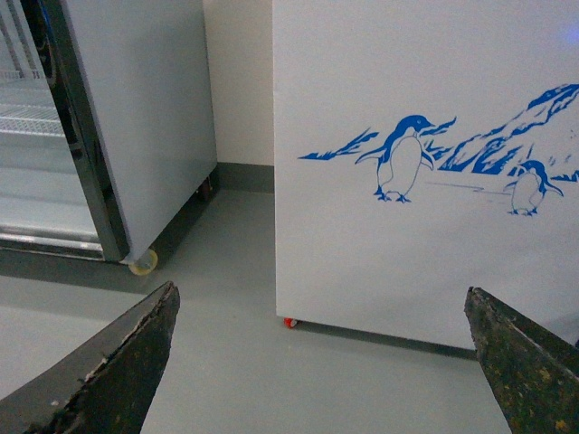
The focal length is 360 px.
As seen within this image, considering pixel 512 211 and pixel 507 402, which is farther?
pixel 512 211

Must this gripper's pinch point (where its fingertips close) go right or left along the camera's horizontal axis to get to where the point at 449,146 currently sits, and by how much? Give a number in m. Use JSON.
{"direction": "right", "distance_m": 0.181}

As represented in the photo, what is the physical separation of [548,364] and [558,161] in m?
0.435

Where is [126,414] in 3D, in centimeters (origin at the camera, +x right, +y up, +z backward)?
(-3.4, -4.1, -7.6)

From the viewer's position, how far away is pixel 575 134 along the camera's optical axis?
385 millimetres

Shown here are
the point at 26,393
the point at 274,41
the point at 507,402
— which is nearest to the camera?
the point at 26,393

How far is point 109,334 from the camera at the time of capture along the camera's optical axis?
0.247 feet

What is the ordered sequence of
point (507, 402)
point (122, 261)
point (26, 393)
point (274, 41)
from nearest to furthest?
point (26, 393) < point (507, 402) < point (274, 41) < point (122, 261)

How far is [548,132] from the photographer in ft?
1.296

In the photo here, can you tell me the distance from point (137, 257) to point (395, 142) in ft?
1.786

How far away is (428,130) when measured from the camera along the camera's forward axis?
421 mm

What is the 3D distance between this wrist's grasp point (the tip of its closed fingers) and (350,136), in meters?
0.370

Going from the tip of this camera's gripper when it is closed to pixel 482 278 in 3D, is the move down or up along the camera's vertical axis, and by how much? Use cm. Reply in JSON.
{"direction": "down", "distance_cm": 5.8}

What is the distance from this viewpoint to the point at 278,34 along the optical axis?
16.01 inches

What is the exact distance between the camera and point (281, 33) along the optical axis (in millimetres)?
405

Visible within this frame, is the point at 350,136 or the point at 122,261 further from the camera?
the point at 122,261

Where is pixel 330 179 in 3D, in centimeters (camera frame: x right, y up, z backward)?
(5.5, 5.7, -48.1)

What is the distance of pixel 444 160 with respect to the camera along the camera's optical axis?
0.435 m

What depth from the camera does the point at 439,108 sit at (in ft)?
1.320

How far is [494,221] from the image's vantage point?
0.464m

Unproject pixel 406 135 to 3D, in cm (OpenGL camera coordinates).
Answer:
(14.0, 10.4, -42.9)

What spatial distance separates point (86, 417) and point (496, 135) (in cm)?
45.9

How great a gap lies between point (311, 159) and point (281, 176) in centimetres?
5.0

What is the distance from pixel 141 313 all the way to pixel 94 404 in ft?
0.071

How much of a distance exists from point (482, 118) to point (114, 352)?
0.439 meters

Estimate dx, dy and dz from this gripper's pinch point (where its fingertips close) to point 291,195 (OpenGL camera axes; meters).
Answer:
(-0.005, 0.059, -0.409)

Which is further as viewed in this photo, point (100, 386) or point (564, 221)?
point (564, 221)
